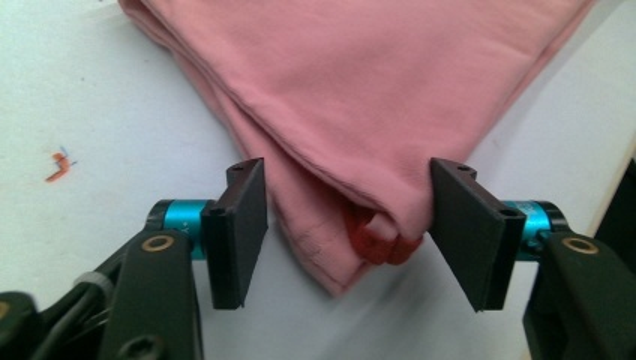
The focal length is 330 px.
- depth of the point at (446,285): 0.107 metres
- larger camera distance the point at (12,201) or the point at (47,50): the point at (47,50)
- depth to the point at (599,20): 0.203 metres
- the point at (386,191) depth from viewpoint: 0.085 metres
